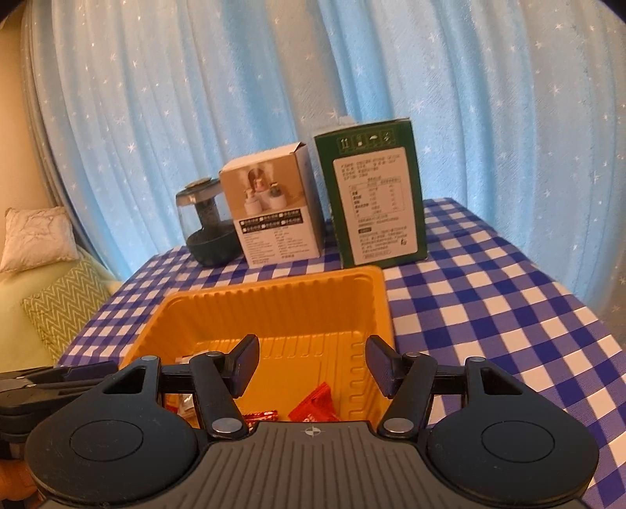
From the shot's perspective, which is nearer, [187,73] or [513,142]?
[513,142]

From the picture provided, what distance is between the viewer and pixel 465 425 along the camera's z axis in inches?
2.06

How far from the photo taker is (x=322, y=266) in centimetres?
47.5

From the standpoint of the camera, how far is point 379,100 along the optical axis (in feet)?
1.993

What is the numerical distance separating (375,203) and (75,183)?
4.578ft

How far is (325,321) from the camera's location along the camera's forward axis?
0.320 meters

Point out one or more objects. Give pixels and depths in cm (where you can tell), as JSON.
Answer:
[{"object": "orange plastic tray", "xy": [274, 302], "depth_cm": 32.2}, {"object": "green zigzag cushion", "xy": [59, 313]}]

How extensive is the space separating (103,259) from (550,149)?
5.940 ft

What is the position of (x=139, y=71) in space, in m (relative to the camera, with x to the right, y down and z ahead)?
(-0.558, -0.647, 0.652)

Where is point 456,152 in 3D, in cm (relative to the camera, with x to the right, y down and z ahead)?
(32.8, -27.0, 56.8)

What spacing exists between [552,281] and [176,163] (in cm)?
99.4

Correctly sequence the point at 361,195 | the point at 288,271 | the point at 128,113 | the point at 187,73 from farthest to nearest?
the point at 128,113 → the point at 187,73 → the point at 288,271 → the point at 361,195

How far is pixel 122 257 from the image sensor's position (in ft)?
3.991

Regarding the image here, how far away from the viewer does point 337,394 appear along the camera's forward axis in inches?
10.15

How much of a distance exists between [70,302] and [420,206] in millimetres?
1291

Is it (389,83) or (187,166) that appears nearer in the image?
(389,83)

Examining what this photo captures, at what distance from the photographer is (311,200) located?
47.8 cm

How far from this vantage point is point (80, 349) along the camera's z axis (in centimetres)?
40.3
